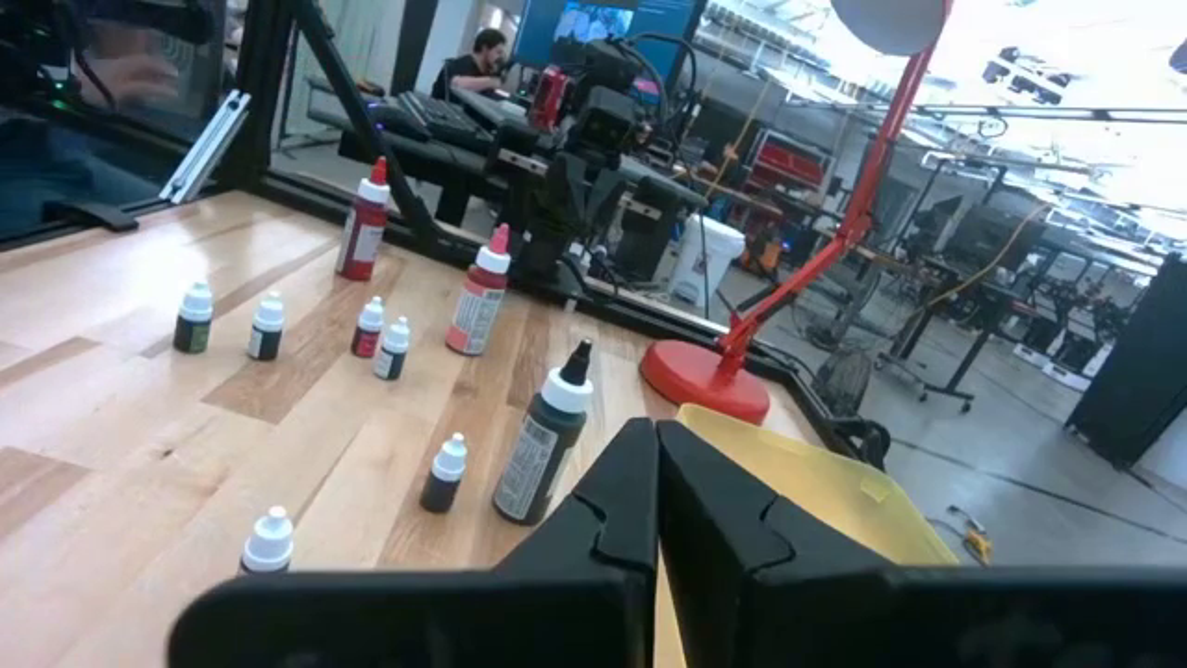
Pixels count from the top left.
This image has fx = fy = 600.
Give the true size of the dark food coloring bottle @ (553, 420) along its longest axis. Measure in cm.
11.8 cm

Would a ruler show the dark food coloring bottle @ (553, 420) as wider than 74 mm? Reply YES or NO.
NO

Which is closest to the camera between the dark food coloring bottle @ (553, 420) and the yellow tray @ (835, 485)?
the dark food coloring bottle

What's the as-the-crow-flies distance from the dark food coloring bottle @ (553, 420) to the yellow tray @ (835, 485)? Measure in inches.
10.3 in

